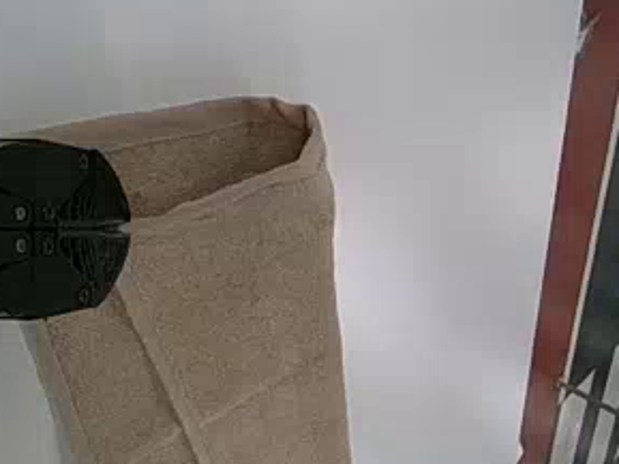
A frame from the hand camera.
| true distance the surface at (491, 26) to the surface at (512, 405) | 526 millimeters. |
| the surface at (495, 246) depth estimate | 502 millimeters. |
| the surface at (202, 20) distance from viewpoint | 234 millimeters. |
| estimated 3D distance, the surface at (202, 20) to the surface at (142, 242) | 119 millimeters. |
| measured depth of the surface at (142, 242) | 235 millimeters. |
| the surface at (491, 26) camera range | 387 millimeters. |
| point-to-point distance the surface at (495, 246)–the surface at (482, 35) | 220 millimeters. |
